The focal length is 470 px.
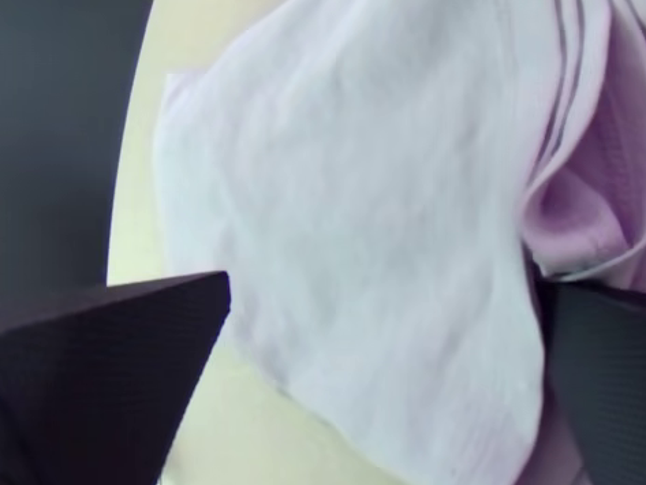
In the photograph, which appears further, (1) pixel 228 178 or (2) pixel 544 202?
(1) pixel 228 178

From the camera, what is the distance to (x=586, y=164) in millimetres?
79

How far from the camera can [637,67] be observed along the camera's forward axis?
0.072 meters

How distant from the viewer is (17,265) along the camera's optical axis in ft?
4.492

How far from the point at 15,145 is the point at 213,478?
4.552 feet

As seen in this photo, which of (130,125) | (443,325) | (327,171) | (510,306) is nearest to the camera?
(510,306)

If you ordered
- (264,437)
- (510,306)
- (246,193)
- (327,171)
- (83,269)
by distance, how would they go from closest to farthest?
(510,306)
(327,171)
(246,193)
(264,437)
(83,269)

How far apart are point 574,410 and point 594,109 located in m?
0.060

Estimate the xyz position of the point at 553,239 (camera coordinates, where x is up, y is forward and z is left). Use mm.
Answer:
(-1, 78, -42)

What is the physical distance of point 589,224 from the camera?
0.252ft

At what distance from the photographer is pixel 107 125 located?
141.8 centimetres

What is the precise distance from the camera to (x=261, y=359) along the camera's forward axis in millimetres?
220

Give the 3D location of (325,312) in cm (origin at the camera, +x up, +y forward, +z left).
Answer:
(-2.5, 16.6, -0.1)

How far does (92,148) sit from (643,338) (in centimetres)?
161.3

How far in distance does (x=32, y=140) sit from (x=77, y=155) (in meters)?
0.170

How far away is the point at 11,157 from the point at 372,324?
1571 mm

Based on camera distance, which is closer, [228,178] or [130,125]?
[228,178]

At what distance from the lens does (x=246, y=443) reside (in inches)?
12.01

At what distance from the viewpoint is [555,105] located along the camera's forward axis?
0.077 m

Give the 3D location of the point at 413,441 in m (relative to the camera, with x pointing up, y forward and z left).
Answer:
(-0.061, 0.130, -0.025)

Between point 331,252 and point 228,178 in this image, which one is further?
point 228,178

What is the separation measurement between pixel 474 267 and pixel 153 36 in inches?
22.88

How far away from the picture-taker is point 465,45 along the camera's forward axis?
9.3 centimetres
